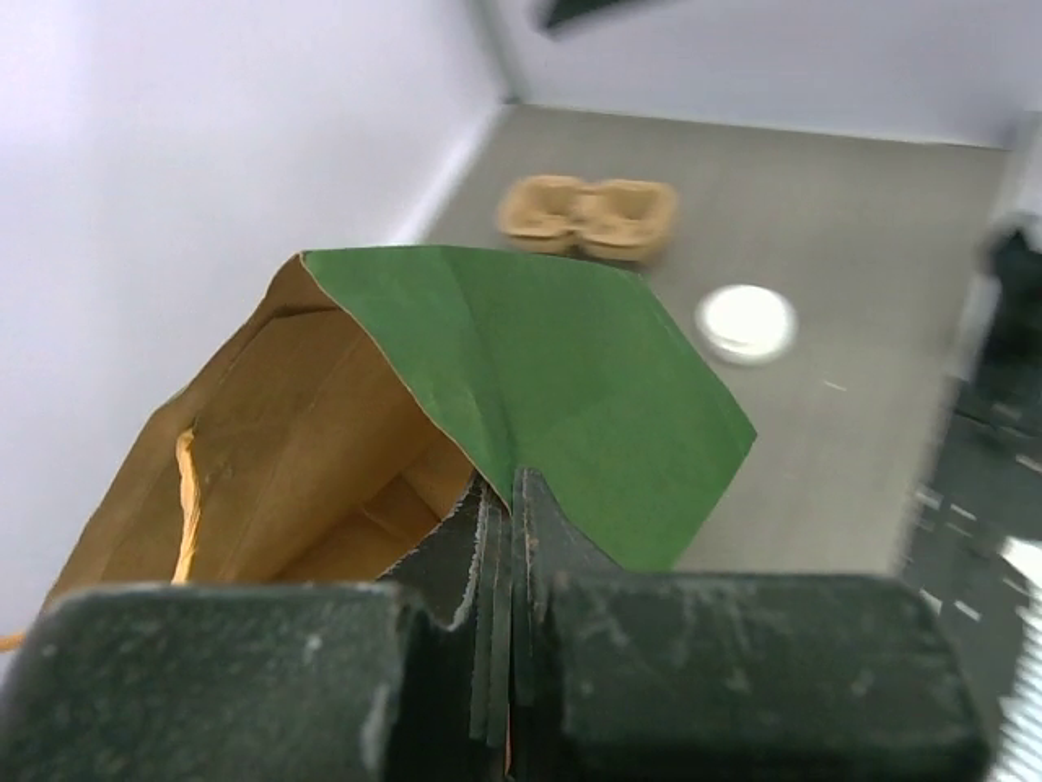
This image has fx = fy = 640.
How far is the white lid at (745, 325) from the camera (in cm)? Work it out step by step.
True size ~ 10.9 cm
Endpoints: (696, 325), (795, 325)
Apparent size = 795 - 696 = 99 px
Distance = focal length * true size / apparent size = 640 * 10.9 / 99 = 70.5 cm
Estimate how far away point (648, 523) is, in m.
0.21
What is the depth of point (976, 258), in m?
0.67
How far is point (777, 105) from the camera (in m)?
0.85
